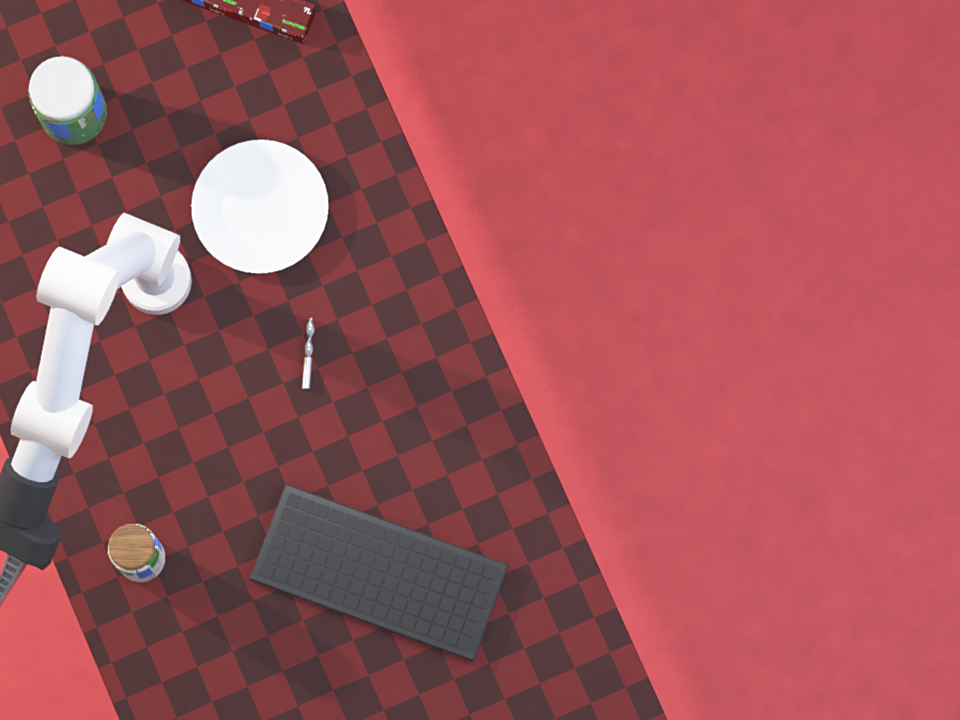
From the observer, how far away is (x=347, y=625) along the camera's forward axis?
13.083 ft

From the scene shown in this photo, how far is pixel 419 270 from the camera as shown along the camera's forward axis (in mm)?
4071

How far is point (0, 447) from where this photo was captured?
15.685ft

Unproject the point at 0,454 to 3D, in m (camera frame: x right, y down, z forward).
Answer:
(-0.725, 0.143, 4.779)

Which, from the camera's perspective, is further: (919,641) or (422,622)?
(919,641)

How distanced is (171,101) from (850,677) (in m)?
1.392

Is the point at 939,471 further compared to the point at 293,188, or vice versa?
the point at 939,471

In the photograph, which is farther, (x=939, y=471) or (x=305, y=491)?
(x=939, y=471)

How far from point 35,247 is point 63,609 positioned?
2.762ft

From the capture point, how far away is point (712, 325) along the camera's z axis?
4.817m

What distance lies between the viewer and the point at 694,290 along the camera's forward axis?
4.827m

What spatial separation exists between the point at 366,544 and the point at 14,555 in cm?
49.3

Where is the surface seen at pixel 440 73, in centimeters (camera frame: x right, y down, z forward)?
(-6.1, -44.3, 488.8)

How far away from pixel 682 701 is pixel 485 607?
2.679 ft

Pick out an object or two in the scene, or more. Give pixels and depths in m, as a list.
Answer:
- keyboard (379, 572): 3.986 m
- jar (136, 552): 3.878 m

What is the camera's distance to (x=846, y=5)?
490.9cm

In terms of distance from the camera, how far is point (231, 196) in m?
4.084

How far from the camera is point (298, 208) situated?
4.081 m
